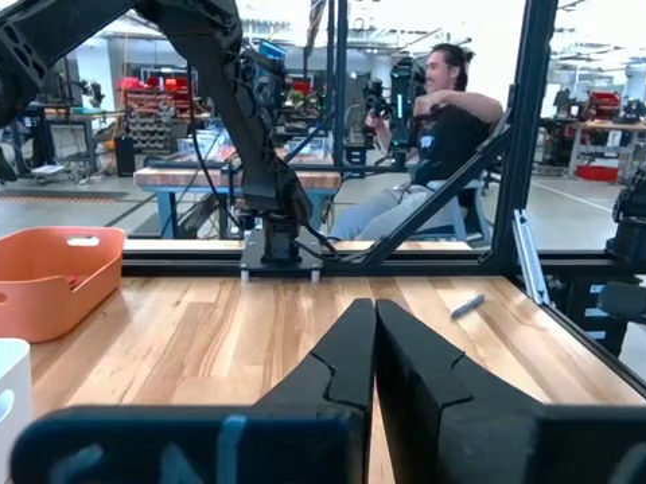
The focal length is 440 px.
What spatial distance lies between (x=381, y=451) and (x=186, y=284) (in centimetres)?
41.5

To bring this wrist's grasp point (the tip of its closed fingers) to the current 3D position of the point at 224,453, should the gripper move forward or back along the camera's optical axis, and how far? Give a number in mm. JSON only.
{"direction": "back", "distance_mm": 73}

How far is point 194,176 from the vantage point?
1641 millimetres

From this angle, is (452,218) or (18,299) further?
(452,218)

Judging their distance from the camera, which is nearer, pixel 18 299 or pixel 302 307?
pixel 18 299

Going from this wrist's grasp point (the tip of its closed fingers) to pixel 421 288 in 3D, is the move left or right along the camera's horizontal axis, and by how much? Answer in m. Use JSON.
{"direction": "right", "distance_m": 0.134}

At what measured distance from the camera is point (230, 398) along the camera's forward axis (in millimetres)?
405

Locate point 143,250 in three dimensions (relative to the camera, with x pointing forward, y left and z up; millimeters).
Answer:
(739, 299, -15)

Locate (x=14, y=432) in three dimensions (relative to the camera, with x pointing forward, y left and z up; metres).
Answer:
(0.321, 0.224, -0.138)

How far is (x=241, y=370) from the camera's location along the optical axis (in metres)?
0.45

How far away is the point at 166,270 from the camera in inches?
26.95

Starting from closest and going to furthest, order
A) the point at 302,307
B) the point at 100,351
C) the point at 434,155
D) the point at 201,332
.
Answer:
the point at 100,351, the point at 201,332, the point at 302,307, the point at 434,155

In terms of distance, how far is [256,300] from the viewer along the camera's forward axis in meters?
0.60

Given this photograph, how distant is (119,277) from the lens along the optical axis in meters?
0.63

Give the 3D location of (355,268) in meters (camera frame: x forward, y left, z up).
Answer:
(0.690, -0.053, -0.042)

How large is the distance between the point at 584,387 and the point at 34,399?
52.3cm

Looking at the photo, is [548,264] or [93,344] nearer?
[93,344]

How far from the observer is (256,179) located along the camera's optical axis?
640 millimetres

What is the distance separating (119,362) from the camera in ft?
1.50

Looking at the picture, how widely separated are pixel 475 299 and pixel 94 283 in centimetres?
50.2

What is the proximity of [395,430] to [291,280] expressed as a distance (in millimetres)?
594

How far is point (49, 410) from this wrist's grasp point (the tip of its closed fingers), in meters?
0.40

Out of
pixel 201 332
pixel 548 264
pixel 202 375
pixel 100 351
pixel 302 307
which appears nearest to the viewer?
pixel 202 375

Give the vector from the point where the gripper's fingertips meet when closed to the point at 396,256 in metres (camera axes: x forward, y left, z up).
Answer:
(0.613, -0.108, -0.004)

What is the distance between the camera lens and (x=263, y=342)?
1.649 feet

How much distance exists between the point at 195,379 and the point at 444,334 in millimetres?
289

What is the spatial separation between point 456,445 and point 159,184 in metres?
1.72
